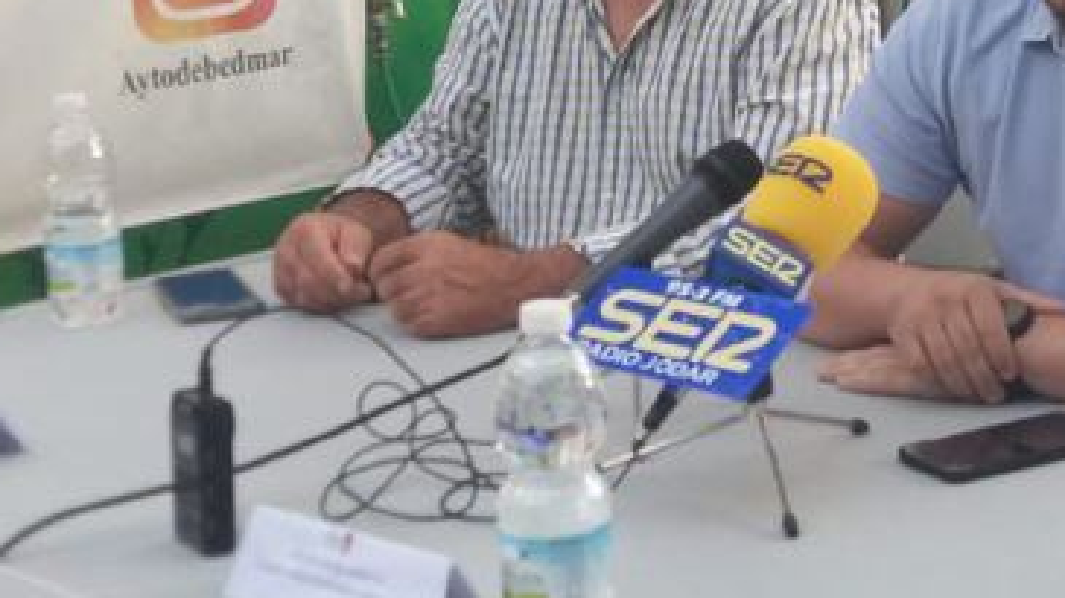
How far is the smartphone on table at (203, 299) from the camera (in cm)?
239.6
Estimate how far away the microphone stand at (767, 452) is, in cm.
191.8
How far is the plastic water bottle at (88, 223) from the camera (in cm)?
233.2
